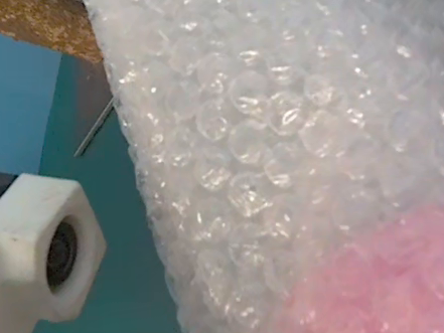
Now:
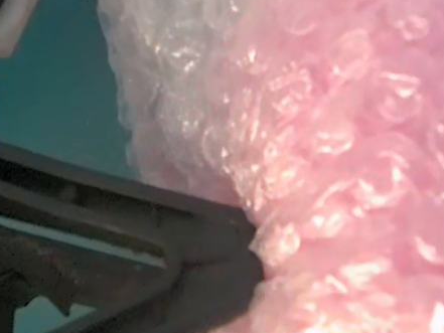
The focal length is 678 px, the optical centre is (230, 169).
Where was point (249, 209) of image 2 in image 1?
out of view
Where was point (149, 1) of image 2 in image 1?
[217, 269]
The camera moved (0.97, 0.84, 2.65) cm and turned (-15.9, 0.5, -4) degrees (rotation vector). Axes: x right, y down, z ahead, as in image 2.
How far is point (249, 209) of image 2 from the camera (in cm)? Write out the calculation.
Same point in image 1: out of view, so can't triangulate
Estimated depth ≈ 10.7 cm
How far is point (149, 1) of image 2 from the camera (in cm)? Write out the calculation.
Same point in image 1: (217, 269)
Lens distortion: small, but non-square pixels can throw off triangulation
Estimated depth ≈ 12.4 cm
